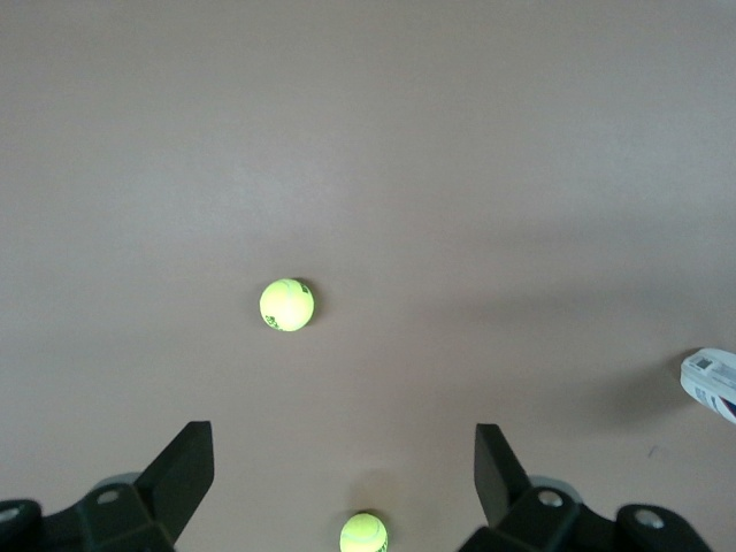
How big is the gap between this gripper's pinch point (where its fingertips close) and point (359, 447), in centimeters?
50.4

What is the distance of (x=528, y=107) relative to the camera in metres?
0.556

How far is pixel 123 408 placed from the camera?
0.644 m

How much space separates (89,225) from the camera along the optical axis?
0.606 m

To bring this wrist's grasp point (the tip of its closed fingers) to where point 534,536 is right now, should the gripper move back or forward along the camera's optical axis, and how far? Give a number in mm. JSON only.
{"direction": "back", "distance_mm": 65}

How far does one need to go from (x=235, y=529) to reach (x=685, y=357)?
689 millimetres

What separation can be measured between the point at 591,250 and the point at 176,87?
58.0cm

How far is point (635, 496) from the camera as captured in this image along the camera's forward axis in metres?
0.627

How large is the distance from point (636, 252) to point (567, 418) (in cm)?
24.2

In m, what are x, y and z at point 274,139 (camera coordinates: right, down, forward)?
(-0.126, -0.183, 0.577)

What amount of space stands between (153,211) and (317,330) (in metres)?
0.275

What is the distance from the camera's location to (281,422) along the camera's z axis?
0.636 metres

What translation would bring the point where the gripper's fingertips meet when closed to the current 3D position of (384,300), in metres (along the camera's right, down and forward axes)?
(0.028, -0.036, 0.437)

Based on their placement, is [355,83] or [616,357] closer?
[355,83]

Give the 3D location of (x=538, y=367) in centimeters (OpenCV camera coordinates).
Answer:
(22.8, 11.8, 60.5)

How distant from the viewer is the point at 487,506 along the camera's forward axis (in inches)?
5.40

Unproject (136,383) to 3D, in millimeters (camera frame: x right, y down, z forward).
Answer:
(-339, 148, 637)

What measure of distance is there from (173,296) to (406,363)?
336 millimetres

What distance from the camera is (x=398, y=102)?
56.3 cm

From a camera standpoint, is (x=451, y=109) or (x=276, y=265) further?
(x=276, y=265)

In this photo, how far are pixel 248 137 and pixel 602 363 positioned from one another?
560mm

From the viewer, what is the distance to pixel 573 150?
0.561 meters

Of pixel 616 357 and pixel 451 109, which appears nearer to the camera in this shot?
pixel 451 109

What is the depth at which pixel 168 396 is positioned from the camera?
0.638 m

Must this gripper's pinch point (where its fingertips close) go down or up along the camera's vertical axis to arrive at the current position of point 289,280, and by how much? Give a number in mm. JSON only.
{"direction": "up", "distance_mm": 63}
